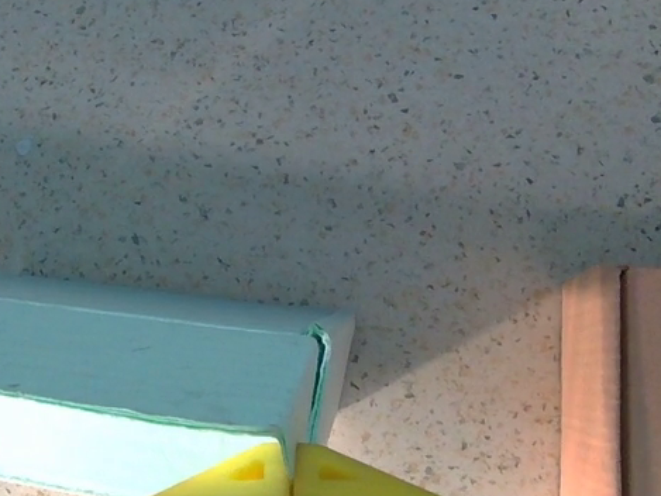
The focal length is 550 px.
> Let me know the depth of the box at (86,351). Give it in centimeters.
Maybe 11.3 centimeters.
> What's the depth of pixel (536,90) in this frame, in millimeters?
Somewhere near 234 millimeters.
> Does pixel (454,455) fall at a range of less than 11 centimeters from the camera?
No
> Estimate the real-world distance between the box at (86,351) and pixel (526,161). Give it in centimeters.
18.2 centimeters or so.
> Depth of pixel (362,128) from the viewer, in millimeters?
Depth: 235 millimeters.
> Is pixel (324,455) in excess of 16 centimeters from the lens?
No
